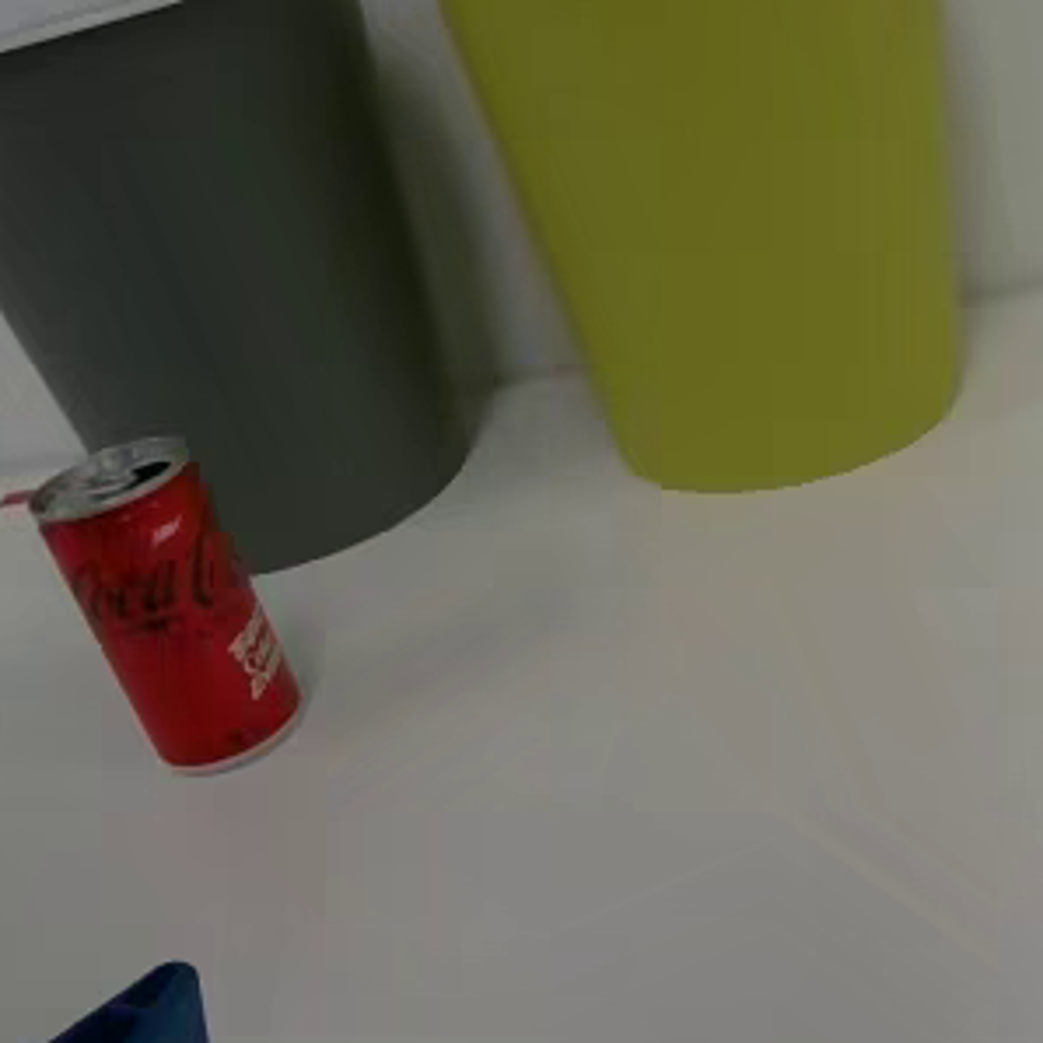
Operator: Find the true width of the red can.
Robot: 52 millimeters
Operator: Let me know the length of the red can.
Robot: 111 millimeters
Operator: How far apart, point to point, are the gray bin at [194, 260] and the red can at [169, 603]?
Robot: 161 millimeters
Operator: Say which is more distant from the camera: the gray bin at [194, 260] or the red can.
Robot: the gray bin
